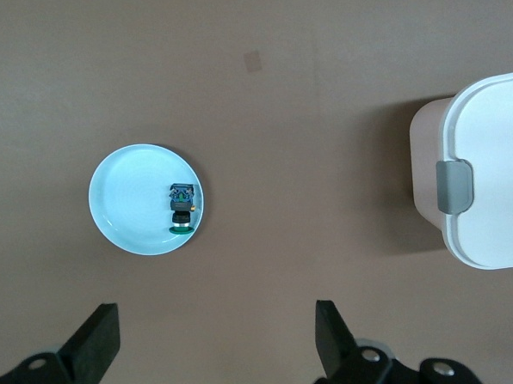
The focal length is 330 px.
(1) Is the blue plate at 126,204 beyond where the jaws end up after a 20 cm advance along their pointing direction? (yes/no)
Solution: yes
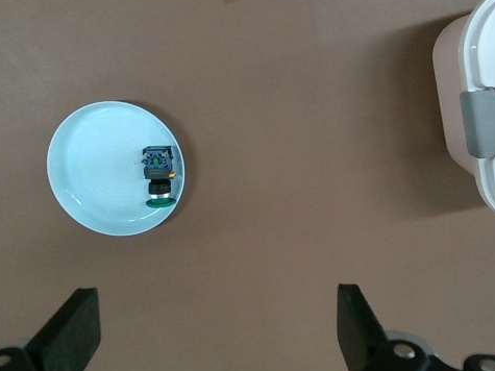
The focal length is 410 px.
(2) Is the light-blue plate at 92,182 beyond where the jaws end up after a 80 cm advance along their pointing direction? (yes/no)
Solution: no
